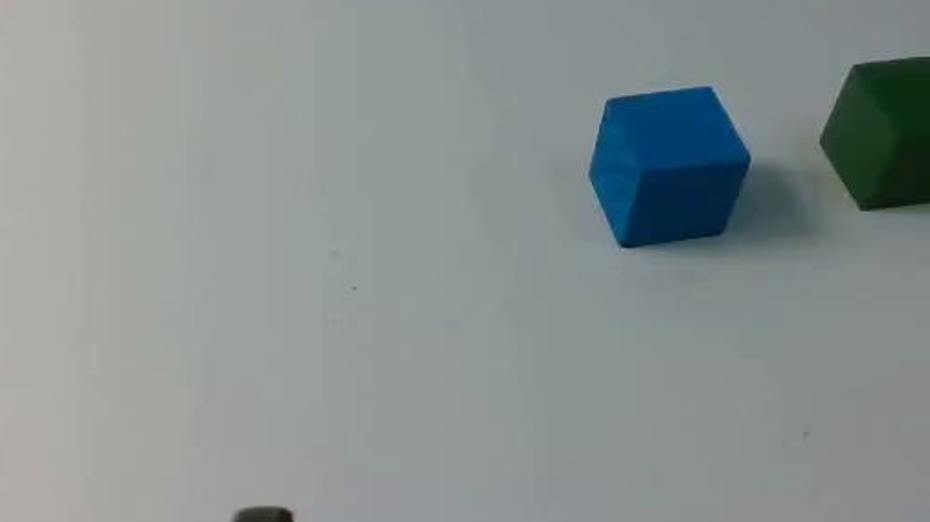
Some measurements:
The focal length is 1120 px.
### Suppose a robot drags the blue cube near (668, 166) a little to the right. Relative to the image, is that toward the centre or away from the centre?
away from the centre

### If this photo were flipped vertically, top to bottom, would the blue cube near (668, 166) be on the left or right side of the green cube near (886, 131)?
left

